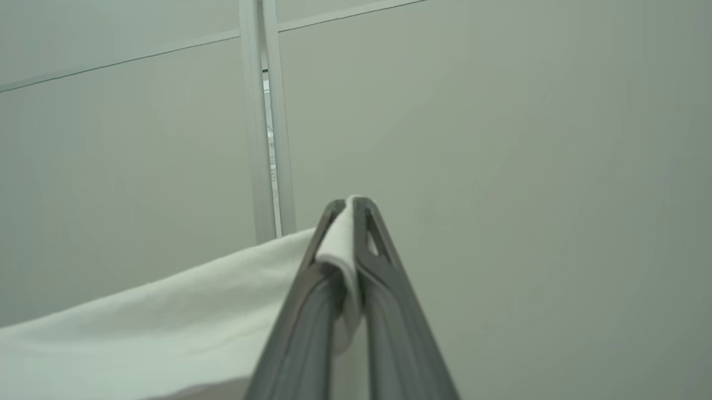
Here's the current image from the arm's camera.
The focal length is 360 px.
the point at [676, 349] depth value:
59 centimeters
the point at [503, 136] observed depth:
64 centimeters
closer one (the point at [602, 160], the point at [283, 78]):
The point at [602, 160]
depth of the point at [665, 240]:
59 centimeters
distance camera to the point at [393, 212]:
67 centimeters
